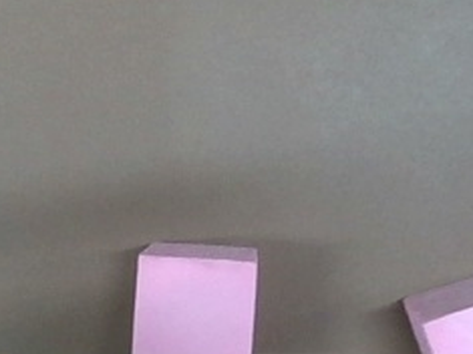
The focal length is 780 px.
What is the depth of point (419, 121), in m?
0.429
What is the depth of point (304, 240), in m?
0.440
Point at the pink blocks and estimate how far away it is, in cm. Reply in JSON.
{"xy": [196, 312], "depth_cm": 38.9}
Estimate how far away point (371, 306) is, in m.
0.436
